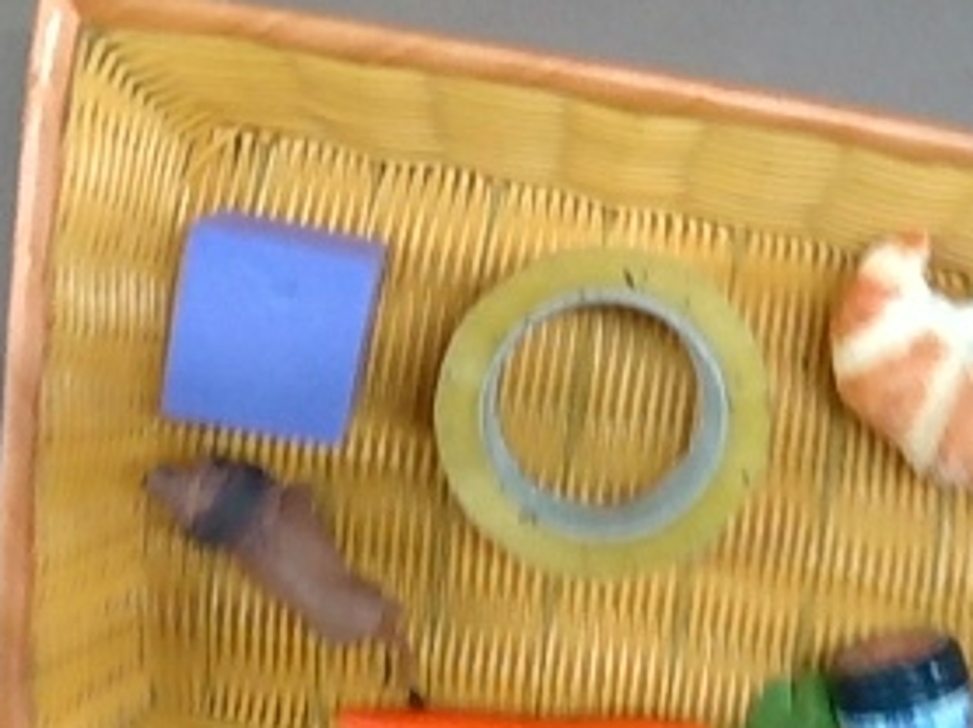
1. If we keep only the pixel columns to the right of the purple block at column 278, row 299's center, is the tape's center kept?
yes
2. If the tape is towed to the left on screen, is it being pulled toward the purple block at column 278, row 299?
yes
